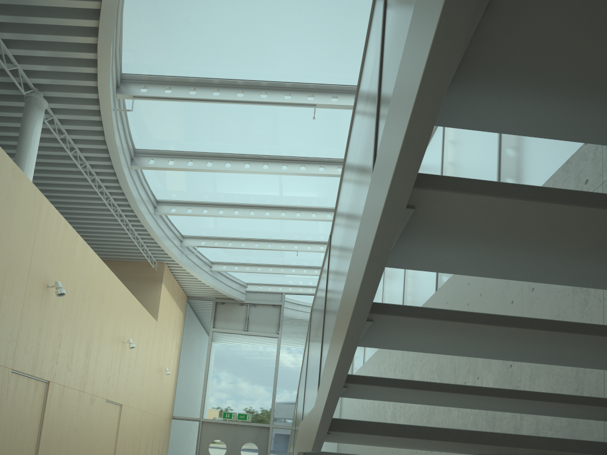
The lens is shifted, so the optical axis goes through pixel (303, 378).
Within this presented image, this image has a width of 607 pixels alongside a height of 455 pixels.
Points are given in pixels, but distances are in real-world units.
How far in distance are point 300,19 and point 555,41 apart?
5544mm

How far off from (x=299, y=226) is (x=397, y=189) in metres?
10.00

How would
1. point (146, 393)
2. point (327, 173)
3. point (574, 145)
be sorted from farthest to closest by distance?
point (146, 393), point (327, 173), point (574, 145)

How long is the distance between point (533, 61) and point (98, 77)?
5.97 meters

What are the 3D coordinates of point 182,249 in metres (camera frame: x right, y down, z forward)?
(-2.75, -2.94, 11.46)

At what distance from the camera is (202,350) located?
14494 mm

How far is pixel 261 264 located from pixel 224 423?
4526 mm

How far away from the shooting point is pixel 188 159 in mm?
8048

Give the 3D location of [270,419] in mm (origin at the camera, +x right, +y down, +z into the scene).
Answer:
(-952, 1166, 14312)

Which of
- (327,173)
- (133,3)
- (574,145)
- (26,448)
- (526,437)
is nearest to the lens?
(526,437)

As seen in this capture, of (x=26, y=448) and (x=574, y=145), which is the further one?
(x=26, y=448)

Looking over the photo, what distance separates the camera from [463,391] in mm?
2073

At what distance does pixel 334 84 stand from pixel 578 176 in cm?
424

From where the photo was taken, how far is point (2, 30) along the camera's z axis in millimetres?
4988

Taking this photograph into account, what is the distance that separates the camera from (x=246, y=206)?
9.77 meters

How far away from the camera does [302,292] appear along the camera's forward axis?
48.8 feet

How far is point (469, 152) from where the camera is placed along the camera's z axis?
5.42 meters

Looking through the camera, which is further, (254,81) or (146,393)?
(146,393)

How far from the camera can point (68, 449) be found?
23.7 feet

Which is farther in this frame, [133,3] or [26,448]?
[26,448]

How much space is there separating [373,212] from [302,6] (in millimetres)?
5251

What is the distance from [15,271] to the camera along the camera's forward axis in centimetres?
539

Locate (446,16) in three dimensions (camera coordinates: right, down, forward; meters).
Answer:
(0.22, -0.55, 0.77)
